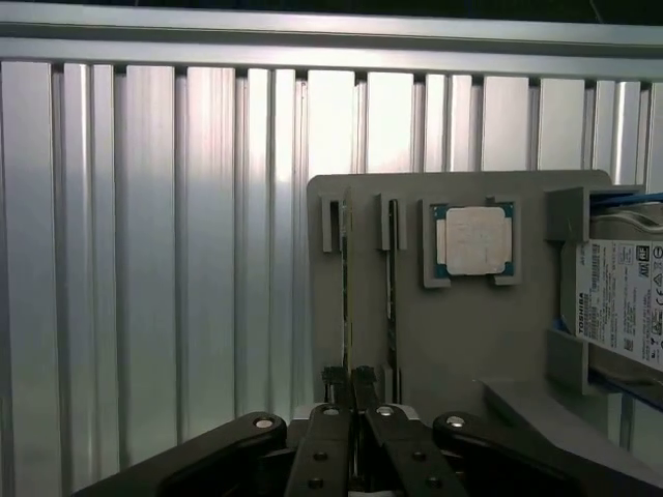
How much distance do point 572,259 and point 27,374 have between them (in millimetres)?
365

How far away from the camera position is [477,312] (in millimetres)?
273

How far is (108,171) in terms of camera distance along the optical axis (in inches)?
10.56

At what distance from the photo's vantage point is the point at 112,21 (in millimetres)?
260

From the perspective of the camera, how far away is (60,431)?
0.28 m

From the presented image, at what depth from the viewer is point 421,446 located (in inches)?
3.46

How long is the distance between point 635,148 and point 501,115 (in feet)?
0.32

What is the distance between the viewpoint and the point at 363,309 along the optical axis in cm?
26.9

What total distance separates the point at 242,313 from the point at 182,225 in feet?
0.23

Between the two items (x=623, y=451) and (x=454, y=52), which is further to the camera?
(x=454, y=52)

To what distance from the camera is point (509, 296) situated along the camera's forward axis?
0.897ft

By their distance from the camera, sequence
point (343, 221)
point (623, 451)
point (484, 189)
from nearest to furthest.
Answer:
1. point (623, 451)
2. point (343, 221)
3. point (484, 189)

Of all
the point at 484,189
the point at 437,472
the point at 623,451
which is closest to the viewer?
the point at 437,472

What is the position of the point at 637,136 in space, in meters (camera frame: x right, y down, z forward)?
(0.215, -0.082, 0.282)

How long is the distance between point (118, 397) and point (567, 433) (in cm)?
27.4

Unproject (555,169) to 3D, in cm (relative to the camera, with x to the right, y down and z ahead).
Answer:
(15.4, -5.8, 27.7)

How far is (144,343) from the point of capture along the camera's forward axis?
274mm

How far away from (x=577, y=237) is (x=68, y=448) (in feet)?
1.18

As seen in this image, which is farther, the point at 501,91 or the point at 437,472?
the point at 501,91

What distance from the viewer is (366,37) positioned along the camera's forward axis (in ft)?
0.88

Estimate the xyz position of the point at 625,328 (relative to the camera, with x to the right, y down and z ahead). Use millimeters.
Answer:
(155, 40, 212)

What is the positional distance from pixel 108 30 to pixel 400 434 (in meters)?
0.30

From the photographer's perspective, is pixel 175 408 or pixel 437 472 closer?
pixel 437 472
